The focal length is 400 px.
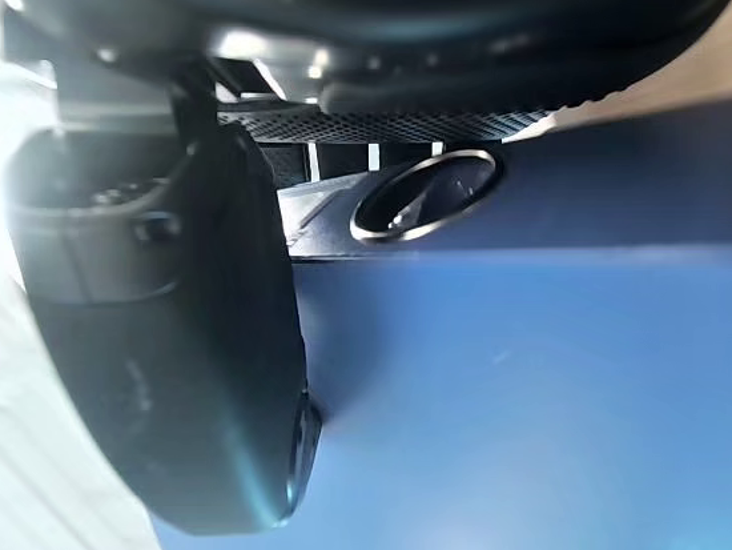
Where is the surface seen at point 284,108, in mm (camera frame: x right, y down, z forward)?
(-18, -37, 90)

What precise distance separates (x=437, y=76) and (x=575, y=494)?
100 mm

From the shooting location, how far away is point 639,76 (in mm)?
75

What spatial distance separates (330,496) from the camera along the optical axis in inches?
3.94

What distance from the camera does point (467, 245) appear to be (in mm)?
58

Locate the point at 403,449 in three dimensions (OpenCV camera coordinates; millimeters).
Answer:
(7, 33, 76)

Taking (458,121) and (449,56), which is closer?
(449,56)

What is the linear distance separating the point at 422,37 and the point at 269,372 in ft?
0.181

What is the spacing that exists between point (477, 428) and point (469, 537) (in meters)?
0.034

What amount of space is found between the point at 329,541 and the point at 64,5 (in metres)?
0.124

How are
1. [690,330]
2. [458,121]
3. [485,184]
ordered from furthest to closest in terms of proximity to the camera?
[458,121], [485,184], [690,330]

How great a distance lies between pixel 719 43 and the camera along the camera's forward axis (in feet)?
0.496

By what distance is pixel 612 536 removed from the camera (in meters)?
0.097

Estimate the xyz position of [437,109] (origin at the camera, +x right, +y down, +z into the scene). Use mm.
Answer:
(15, -34, 81)

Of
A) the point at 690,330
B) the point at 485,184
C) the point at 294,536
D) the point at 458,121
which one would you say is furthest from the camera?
the point at 294,536

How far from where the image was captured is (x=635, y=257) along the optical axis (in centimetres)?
4.9

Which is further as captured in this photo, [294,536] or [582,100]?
[294,536]

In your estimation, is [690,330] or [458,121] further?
[458,121]

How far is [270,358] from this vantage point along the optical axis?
2.44 inches

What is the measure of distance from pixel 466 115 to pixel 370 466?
0.078 metres

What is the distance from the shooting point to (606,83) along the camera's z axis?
2.87 inches

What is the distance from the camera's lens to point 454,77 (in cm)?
6.9

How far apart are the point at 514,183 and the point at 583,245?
0.058 ft
